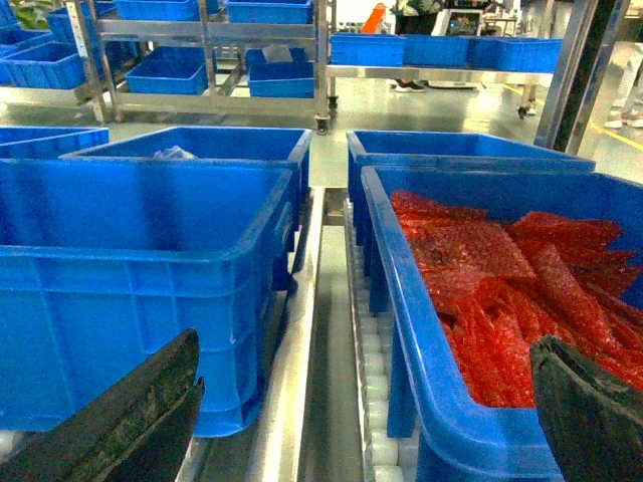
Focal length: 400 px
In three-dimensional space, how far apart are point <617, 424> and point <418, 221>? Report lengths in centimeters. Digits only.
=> 46.5
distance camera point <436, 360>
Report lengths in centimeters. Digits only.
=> 18.8
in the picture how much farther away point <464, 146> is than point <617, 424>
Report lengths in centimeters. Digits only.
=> 85.4
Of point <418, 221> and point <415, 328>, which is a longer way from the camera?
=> point <418, 221>
